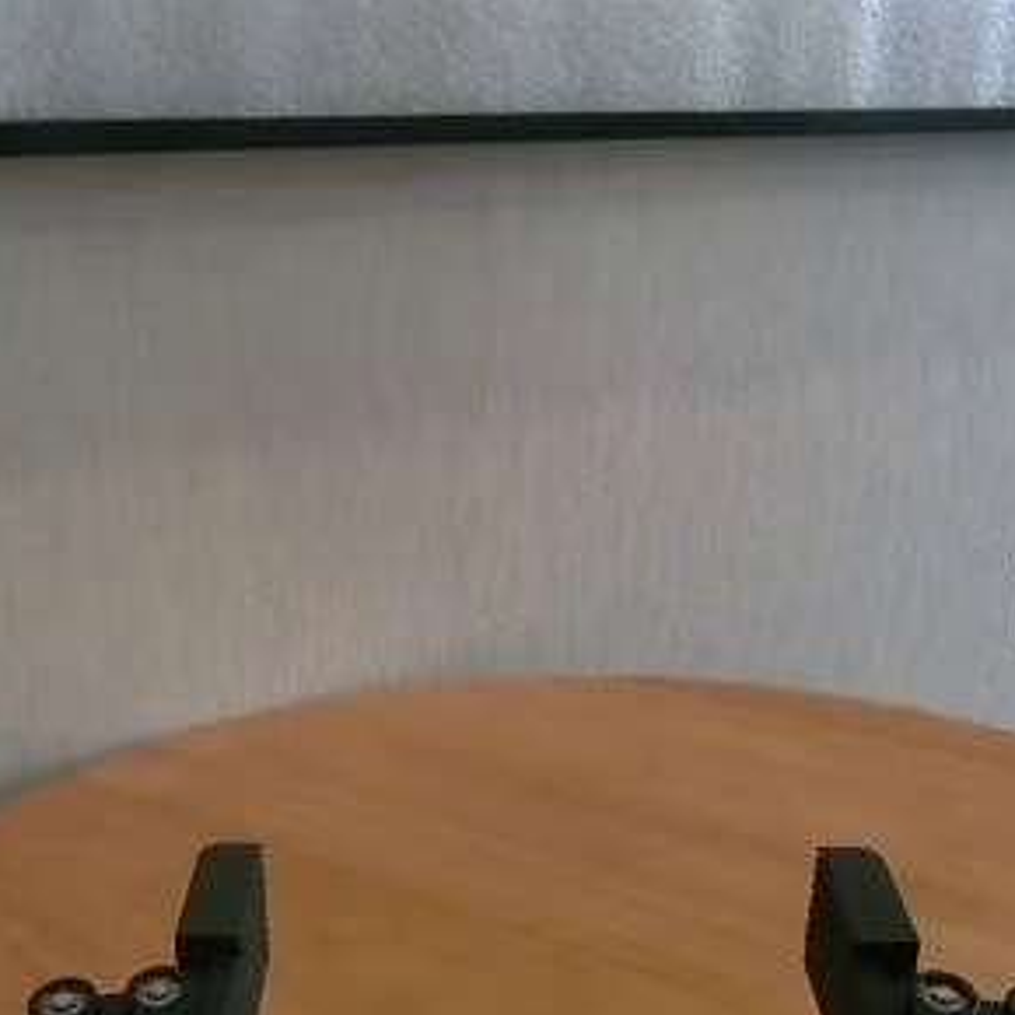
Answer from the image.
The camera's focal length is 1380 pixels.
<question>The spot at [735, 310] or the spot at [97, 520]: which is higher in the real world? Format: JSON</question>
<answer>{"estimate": "spot at [735, 310]"}</answer>
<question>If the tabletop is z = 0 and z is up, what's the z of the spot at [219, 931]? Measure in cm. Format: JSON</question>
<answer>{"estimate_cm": 17.3}</answer>
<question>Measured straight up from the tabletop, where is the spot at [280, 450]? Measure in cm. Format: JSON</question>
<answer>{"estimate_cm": 11.6}</answer>
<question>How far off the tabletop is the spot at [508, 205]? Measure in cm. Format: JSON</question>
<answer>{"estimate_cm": 21.0}</answer>
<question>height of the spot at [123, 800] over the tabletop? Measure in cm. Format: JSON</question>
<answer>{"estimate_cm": 0.0}</answer>
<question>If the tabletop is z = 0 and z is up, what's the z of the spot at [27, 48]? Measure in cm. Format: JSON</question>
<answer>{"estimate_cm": 27.3}</answer>
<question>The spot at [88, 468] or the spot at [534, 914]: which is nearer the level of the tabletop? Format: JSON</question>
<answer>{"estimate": "spot at [534, 914]"}</answer>
